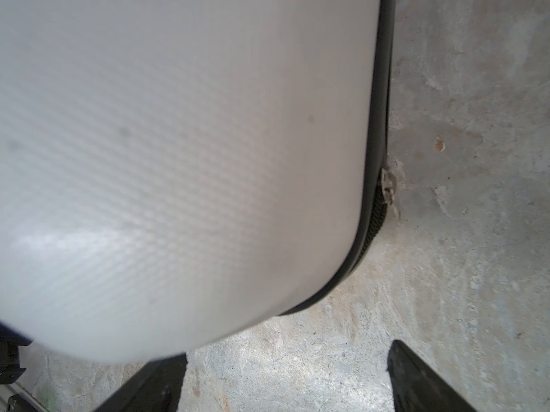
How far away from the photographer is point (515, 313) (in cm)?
15.7

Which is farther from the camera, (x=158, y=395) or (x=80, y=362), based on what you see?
(x=80, y=362)

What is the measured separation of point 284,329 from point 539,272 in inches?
8.04

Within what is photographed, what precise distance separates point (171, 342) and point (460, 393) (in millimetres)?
218

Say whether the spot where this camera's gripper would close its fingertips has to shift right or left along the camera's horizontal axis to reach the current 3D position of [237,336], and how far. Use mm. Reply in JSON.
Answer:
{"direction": "left", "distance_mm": 43}

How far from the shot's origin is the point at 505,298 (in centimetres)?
16.0

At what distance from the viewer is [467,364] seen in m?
0.163

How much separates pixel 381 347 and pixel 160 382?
18.4 centimetres

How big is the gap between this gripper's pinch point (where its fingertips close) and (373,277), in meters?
0.139

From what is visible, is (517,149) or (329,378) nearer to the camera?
(517,149)

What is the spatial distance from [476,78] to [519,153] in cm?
6.6

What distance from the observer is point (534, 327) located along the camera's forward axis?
0.151 metres

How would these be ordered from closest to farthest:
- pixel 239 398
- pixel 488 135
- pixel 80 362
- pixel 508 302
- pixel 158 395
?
pixel 158 395, pixel 508 302, pixel 488 135, pixel 239 398, pixel 80 362

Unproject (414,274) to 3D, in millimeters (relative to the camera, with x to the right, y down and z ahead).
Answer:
(117, 54, 187)

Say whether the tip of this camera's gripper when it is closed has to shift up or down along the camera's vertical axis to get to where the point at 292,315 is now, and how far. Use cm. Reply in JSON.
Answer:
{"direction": "down", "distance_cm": 4.7}

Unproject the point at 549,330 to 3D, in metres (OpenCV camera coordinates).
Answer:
(0.188, 0.079, 0.148)

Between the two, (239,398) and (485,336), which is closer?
(485,336)

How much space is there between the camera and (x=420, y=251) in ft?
0.615

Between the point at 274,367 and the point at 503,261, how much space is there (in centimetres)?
21.4

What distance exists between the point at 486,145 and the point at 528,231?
6.7 centimetres

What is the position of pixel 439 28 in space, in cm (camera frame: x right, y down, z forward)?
(14.3, -14.4, 20.8)

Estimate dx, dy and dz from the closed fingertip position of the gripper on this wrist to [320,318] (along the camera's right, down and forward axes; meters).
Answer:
(0.043, 0.044, 0.122)

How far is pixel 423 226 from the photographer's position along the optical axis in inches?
7.46

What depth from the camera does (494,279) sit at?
16.5 centimetres

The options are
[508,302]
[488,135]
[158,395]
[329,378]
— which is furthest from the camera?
[329,378]

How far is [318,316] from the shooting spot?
0.215 meters

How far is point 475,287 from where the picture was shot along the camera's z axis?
0.553ft
